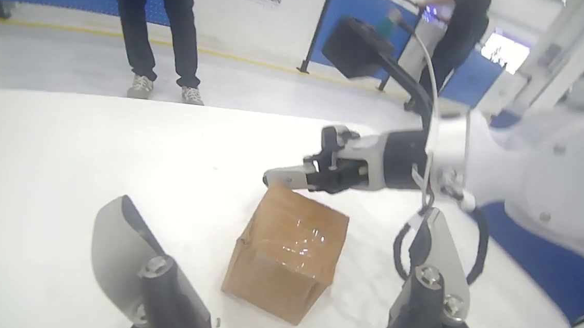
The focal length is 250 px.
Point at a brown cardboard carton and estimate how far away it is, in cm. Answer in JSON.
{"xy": [287, 256], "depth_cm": 17.9}
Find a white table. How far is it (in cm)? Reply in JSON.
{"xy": [81, 158], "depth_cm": 27.5}
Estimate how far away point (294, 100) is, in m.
2.347
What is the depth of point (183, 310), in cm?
7.3
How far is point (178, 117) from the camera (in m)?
0.402
